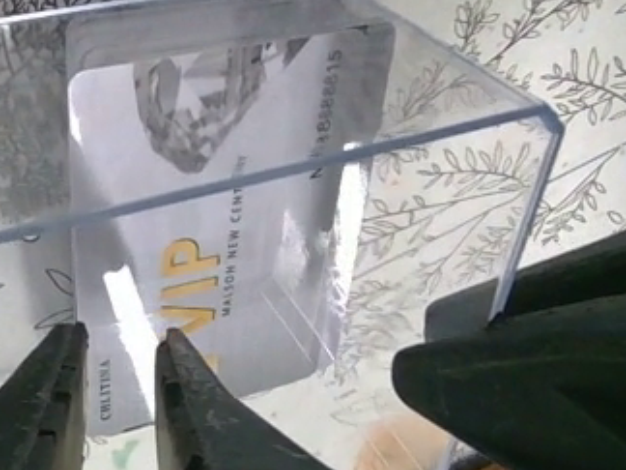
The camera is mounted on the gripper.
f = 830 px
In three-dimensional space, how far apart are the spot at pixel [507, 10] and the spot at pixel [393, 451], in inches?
I get 6.1 in.

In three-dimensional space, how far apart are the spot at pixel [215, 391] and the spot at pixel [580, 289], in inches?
I get 2.6 in.

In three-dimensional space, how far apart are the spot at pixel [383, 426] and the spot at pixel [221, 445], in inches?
I get 7.8 in.

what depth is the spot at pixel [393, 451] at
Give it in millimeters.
Roughly 292 mm.

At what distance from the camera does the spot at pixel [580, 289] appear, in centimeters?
The camera is 14.6 cm from the spot at pixel [580, 289].

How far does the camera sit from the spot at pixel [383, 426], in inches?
Estimated at 11.0 in.

